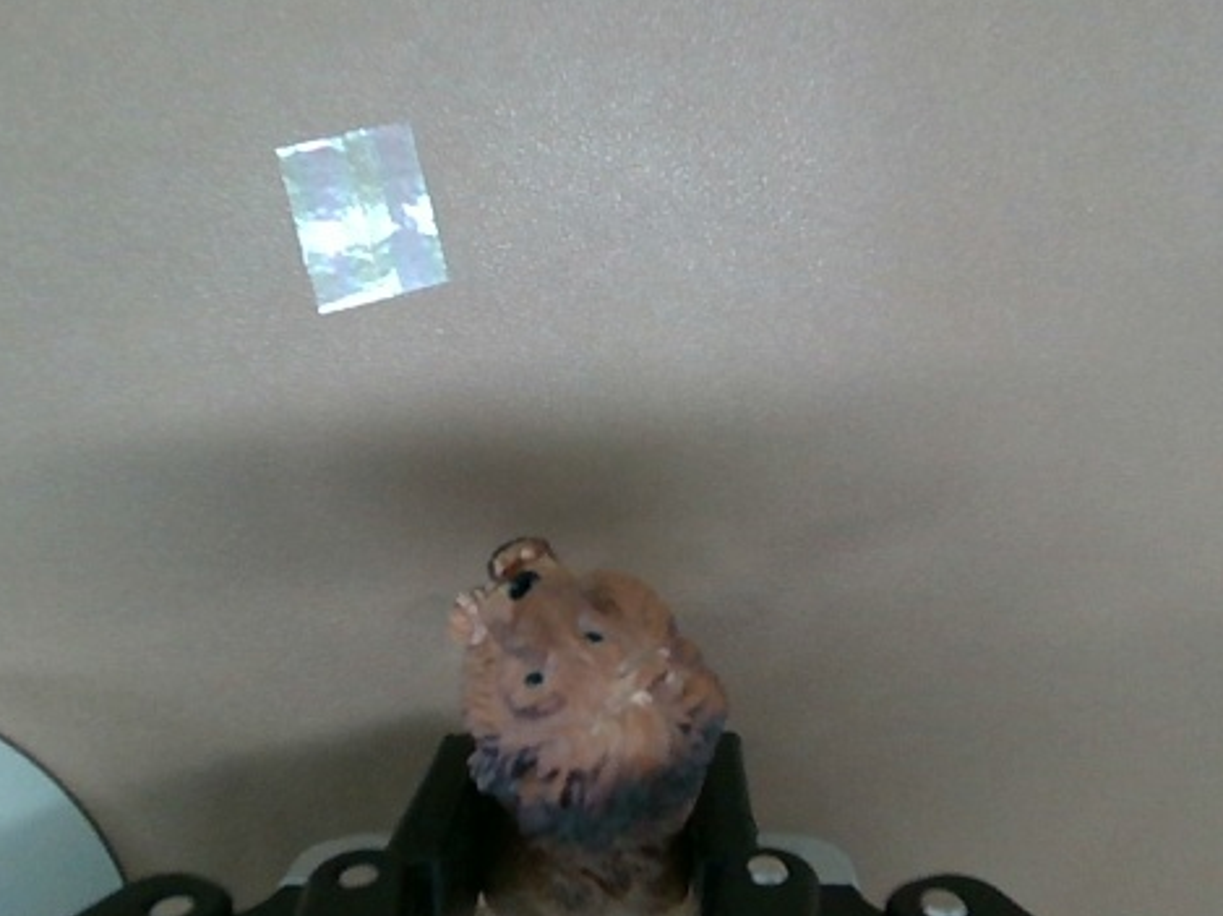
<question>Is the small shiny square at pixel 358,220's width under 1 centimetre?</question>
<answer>no</answer>
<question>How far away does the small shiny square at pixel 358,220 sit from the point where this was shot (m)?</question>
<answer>It's about 0.177 metres away.</answer>
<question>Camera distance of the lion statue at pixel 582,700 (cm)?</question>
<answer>Depth: 12.3 centimetres.</answer>
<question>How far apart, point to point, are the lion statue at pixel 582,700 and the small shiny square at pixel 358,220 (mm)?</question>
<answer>It comes to 97 millimetres.</answer>
